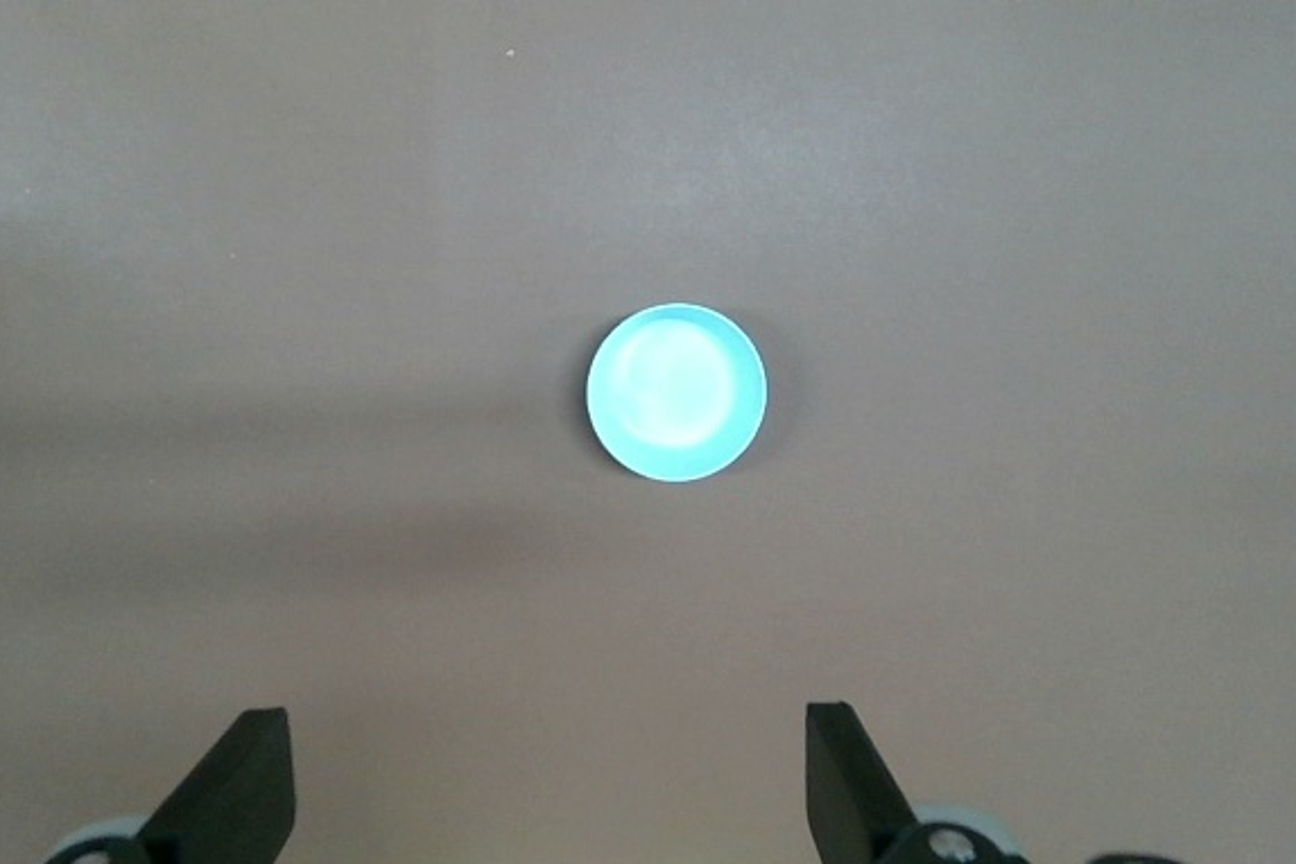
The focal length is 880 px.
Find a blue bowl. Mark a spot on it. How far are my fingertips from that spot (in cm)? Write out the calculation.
Where the fingertips would meet: at (549, 720), depth ≈ 16.4 cm
Blue bowl: at (675, 381), depth ≈ 61.6 cm
Ahead = object depth - fingertip depth = 61.6 - 16.4 = 45.2 cm
Right of the fingertips ≈ 5.8 cm
Down from the fingertips ≈ -7.4 cm
Distance = √(ahead² + right² + down²) = √(45.2² + 5.8² + (-7.4)²) = 46.2 cm
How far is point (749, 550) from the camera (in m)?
0.644
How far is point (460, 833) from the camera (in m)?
0.676
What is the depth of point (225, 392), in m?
0.621
